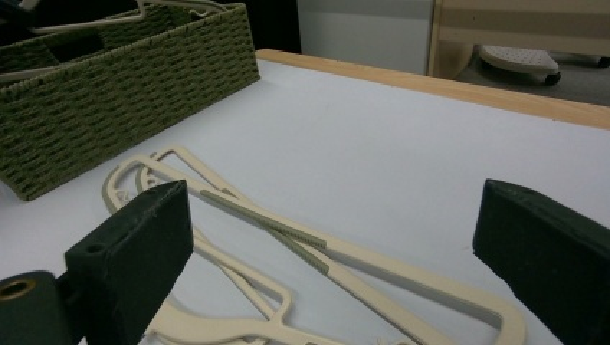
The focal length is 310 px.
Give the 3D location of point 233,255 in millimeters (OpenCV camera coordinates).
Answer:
(-60, 70, 264)

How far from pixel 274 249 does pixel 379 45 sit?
1.500 metres

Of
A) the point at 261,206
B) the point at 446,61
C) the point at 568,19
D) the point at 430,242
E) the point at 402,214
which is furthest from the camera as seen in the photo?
the point at 446,61

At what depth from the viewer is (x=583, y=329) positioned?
0.208 feet

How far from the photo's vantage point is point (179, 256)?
0.272ft

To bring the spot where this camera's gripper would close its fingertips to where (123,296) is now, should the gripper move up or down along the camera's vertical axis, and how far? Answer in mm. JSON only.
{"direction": "down", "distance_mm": 18}

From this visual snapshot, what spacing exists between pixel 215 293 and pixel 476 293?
18.6cm

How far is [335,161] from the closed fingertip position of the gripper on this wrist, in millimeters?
232

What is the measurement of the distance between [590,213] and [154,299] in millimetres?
313

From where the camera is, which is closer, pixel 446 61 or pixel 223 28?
pixel 223 28

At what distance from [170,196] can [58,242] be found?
31.2 cm

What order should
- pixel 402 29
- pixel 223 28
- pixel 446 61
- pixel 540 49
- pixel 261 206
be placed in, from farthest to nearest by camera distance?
pixel 446 61
pixel 402 29
pixel 540 49
pixel 223 28
pixel 261 206

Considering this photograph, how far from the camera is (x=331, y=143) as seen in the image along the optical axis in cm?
37.1

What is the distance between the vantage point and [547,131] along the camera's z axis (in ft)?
1.086

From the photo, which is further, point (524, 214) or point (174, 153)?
point (174, 153)

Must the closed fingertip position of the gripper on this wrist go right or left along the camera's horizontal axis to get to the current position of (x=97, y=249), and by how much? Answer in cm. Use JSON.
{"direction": "left", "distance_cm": 4.9}

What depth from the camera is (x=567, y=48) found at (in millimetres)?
1128

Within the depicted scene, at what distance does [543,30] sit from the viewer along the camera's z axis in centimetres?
114.5

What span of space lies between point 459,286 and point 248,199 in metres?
0.198

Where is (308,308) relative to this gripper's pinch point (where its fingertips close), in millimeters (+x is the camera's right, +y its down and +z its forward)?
(-6, 89, 106)

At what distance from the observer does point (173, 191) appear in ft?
0.267

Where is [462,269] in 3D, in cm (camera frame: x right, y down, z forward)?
(11.4, 7.0, 22.5)

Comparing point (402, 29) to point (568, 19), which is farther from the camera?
point (402, 29)

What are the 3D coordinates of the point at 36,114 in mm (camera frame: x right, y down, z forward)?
(-293, -64, 340)

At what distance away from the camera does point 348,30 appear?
62.59 inches

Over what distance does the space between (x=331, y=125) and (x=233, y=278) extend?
229 mm

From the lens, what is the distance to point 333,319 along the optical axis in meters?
0.210
